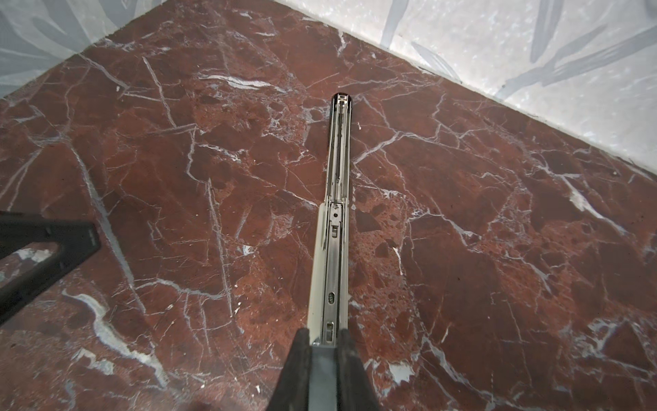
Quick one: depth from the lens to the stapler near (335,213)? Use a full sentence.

In camera coordinates, the stapler near (335,213) has a depth of 8.8 in.

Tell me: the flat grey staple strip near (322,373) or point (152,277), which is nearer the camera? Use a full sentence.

Looking at the flat grey staple strip near (322,373) and point (152,277), the camera sits closer to the flat grey staple strip near (322,373).

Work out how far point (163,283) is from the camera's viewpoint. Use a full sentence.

From the viewpoint of this photo, point (163,283) is 8.5 in away.

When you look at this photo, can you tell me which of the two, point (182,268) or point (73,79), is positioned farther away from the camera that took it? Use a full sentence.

Seen from the camera, of point (182,268) and point (73,79) the further one is point (73,79).

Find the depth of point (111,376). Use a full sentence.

Measured from the camera, point (111,376) is 7.3 in away.

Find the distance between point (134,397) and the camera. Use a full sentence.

Measured from the camera, point (134,397) is 7.1 in away.

